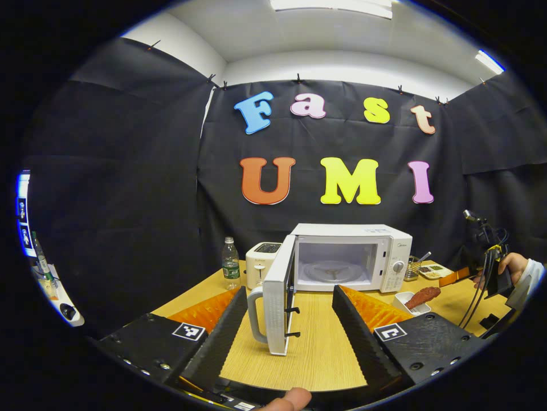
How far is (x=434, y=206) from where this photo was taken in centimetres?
77.0

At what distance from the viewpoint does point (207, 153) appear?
97.1 cm

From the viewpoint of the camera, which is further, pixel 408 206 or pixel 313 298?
pixel 408 206

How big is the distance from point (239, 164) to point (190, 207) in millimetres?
384

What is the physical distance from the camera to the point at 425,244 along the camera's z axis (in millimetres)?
777

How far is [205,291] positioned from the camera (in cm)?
52.8

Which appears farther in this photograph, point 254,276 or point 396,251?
point 254,276

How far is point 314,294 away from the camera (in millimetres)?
526

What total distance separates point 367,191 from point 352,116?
1.755 feet

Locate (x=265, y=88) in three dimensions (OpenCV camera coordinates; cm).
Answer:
(-8.4, -90.0, 100.7)

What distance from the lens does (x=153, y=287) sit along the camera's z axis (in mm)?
687

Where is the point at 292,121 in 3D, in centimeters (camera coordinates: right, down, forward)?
(9.7, -56.4, 97.6)

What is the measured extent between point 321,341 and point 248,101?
53.52 inches

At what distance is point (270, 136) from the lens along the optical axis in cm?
98.9

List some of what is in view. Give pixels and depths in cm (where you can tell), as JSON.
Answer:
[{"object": "white microwave", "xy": [354, 257], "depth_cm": 61.3}, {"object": "water bottle", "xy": [229, 262]}, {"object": "door handle", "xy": [251, 304]}, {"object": "white toaster", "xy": [263, 262], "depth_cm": 55.8}]

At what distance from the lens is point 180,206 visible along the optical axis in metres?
0.875

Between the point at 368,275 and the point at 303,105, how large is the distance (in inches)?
42.81

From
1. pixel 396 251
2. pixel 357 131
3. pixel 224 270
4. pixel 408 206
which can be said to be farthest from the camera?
pixel 357 131
